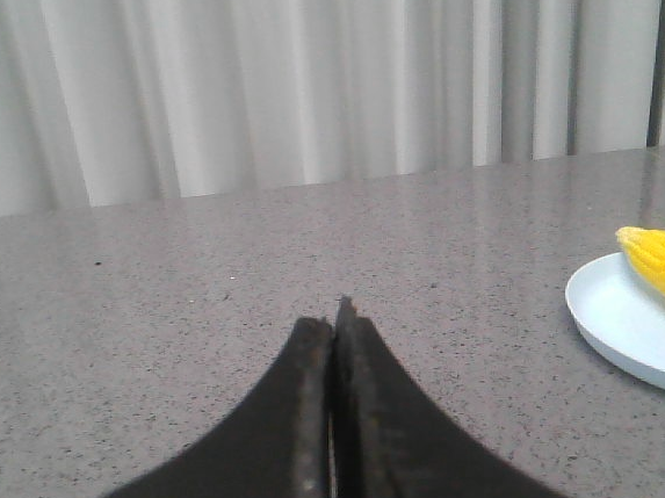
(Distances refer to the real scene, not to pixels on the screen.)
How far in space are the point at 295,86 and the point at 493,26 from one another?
270 millimetres

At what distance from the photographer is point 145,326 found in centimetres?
47.4

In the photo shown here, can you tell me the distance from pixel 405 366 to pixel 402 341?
0.029 meters

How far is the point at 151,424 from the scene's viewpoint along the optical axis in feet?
1.187

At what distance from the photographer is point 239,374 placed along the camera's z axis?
40.0 centimetres

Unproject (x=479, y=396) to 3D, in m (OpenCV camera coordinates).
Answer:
(0.090, 0.090, 0.353)

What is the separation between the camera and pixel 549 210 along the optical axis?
616mm

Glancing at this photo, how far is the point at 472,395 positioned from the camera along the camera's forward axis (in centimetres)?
35.3

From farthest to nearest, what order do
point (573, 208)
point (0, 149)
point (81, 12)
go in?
point (0, 149) → point (81, 12) → point (573, 208)

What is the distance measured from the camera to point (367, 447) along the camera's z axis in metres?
0.076

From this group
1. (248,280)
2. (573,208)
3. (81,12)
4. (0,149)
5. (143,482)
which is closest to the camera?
(143,482)

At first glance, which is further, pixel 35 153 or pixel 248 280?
pixel 35 153

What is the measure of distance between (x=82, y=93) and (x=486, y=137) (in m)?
0.543

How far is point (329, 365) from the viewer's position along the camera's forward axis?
10.5 centimetres

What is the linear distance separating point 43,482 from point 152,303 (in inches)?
8.00

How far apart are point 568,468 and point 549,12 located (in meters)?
0.630

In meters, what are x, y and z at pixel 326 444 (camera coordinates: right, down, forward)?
(-0.001, 0.027, 0.079)

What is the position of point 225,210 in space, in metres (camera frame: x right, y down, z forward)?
(-0.137, -0.049, 0.728)

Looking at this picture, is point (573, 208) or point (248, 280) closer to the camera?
point (248, 280)

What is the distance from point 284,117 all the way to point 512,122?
1.058ft

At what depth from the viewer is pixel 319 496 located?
0.209 feet

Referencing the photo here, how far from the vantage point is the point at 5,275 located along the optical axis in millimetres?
604

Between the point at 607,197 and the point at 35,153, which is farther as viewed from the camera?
the point at 35,153
